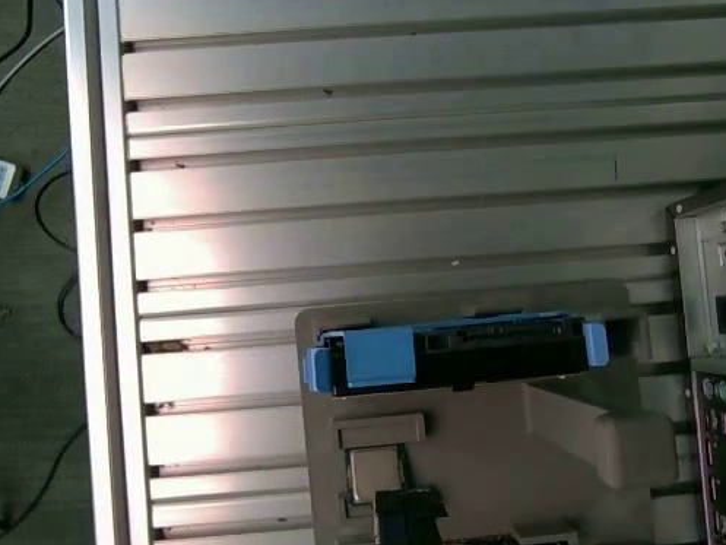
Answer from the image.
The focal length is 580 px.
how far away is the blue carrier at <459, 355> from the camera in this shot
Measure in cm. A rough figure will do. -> Approximately 22 centimetres.
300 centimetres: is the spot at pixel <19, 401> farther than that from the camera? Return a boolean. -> False
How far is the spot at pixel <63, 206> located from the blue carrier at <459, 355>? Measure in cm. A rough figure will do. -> Approximately 121 centimetres.
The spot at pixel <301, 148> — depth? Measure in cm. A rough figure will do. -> Approximately 39 centimetres.
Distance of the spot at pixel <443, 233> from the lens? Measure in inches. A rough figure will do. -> Approximately 15 inches.
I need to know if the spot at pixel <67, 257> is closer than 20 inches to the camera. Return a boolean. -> False
